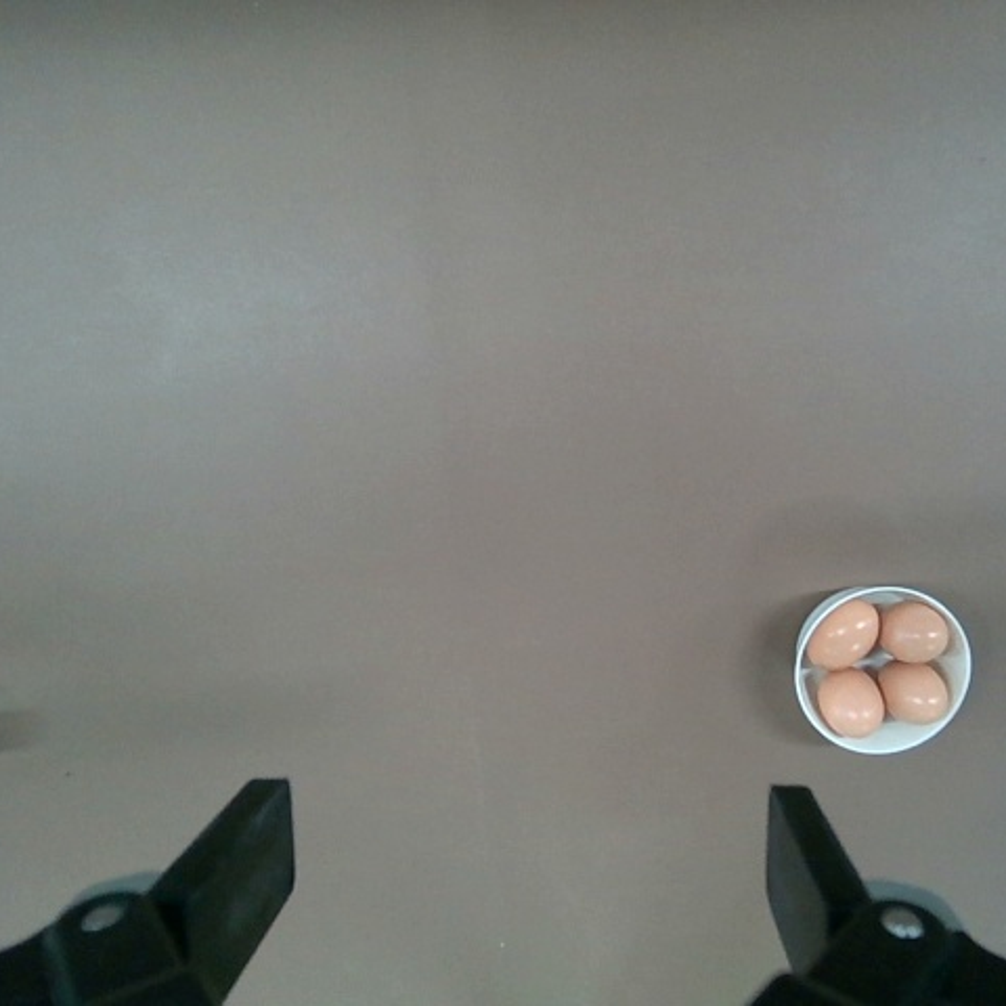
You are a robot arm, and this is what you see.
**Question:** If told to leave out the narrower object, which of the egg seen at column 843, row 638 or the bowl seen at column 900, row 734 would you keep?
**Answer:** The bowl.

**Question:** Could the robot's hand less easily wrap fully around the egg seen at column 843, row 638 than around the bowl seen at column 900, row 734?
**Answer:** No.

